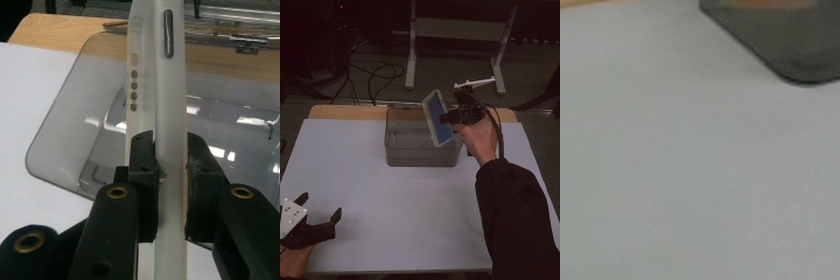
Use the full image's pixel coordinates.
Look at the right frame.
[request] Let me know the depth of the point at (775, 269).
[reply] 0.200 m
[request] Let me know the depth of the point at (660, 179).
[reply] 0.244 m
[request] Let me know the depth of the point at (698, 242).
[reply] 0.211 m
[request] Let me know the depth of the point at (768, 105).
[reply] 0.300 m
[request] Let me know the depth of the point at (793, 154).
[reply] 0.262 m
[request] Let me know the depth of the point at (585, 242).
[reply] 0.210 m
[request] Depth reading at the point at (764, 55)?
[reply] 0.336 m
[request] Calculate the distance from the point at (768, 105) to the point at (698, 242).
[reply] 0.119 m
